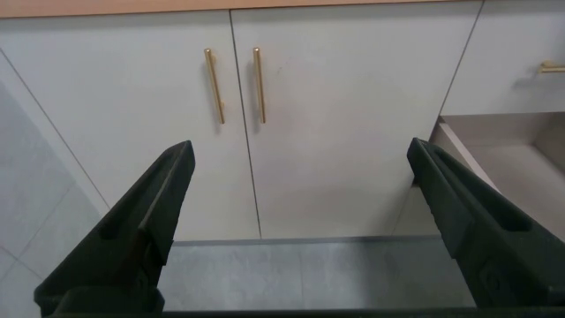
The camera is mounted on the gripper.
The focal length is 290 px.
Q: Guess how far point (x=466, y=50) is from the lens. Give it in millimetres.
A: The depth is 487 mm.
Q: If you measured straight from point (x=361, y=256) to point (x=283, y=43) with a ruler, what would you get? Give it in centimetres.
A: Roughly 72.0 cm.
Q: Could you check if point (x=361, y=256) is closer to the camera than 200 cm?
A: Yes
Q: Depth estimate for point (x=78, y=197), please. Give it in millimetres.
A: The depth is 662 mm.
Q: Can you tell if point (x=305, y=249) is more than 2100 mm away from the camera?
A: No
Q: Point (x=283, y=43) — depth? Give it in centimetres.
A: Around 47.0 cm.
